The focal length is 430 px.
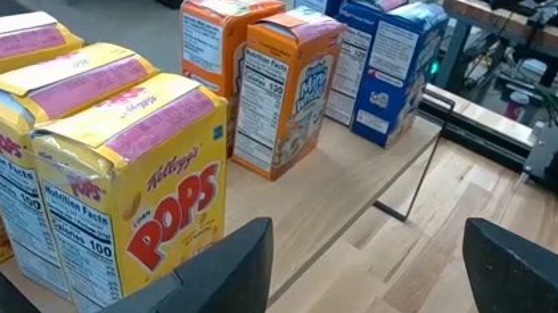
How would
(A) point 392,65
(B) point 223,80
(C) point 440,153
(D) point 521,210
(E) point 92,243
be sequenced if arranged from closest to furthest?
1. (E) point 92,243
2. (B) point 223,80
3. (A) point 392,65
4. (D) point 521,210
5. (C) point 440,153

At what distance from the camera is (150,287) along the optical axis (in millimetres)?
71

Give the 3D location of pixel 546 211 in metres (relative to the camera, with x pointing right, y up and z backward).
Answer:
(0.400, -0.082, -0.595)

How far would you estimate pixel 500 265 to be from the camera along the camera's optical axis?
81 millimetres

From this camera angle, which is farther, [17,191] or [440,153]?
[440,153]

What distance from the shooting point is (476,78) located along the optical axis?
2462 mm

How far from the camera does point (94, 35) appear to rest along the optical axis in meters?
2.878

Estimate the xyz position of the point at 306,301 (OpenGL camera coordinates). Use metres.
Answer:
(0.029, -0.149, -0.438)

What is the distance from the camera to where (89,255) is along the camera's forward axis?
0.198 meters

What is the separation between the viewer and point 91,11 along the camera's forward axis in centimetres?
316.1

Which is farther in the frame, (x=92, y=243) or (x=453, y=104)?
(x=453, y=104)

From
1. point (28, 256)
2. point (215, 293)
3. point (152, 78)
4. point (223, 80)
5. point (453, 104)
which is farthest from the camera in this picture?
point (453, 104)

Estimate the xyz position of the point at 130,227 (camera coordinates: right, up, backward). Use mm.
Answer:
(-60, -29, -186)

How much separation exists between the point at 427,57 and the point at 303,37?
15.0cm

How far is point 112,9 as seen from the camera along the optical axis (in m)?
3.236

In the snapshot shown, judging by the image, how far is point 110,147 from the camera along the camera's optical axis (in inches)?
6.71

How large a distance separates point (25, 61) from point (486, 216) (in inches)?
21.90

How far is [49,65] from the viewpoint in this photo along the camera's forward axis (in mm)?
205

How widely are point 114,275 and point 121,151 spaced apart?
0.059 meters

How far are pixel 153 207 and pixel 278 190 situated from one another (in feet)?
0.531

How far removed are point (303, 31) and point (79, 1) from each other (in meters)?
3.466

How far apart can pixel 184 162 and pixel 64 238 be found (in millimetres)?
63
